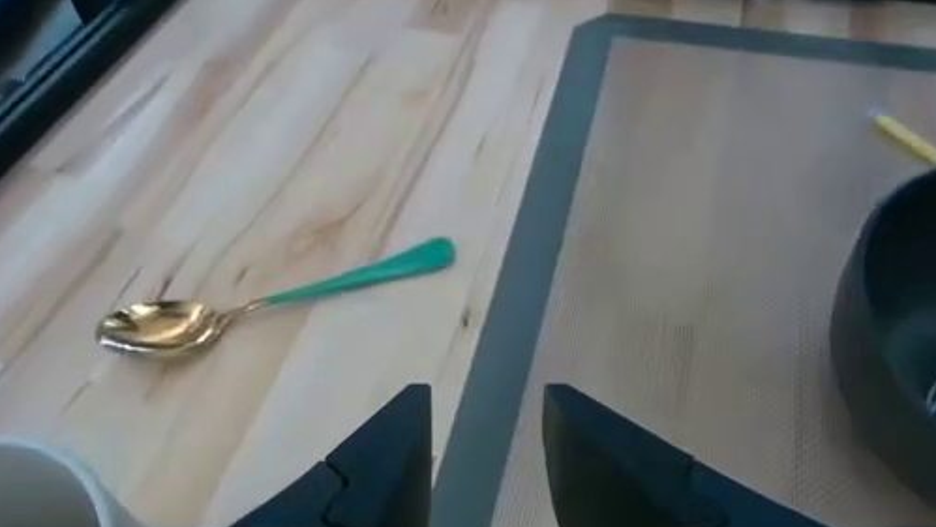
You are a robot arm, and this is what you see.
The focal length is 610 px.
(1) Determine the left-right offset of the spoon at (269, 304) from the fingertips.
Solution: left: 9.3 centimetres
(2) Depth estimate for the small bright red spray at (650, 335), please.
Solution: no small bright red spray visible
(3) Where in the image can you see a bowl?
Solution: (920, 314)
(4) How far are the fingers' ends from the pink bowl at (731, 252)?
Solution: no pink bowl visible
